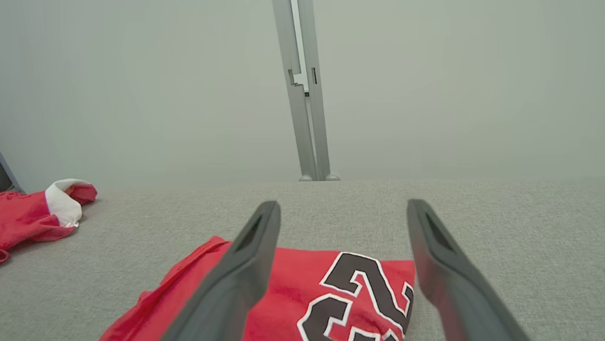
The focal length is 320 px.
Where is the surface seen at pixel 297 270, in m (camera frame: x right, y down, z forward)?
(-0.004, 0.076, 0.240)

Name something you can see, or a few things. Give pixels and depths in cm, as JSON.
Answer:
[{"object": "jersey", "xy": [318, 320], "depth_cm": 20.0}]

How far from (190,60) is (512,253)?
0.75 meters

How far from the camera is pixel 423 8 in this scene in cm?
60.8

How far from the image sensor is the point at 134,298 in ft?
0.99

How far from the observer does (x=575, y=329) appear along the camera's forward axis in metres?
0.20

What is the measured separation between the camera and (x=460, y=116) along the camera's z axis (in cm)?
66.9

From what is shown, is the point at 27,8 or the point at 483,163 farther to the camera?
the point at 27,8

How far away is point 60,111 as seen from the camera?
91.8 cm

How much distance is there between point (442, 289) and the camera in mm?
75

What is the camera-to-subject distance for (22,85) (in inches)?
35.84

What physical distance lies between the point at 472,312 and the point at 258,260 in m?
0.05

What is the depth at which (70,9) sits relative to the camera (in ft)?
2.58

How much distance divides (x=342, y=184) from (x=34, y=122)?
3.210 feet

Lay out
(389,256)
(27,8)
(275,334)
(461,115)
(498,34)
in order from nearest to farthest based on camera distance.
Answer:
(275,334) < (389,256) < (498,34) < (461,115) < (27,8)

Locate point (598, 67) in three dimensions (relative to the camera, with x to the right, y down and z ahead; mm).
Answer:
(581, -205, 567)

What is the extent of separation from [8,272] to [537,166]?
92.7cm

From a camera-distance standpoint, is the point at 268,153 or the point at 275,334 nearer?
the point at 275,334
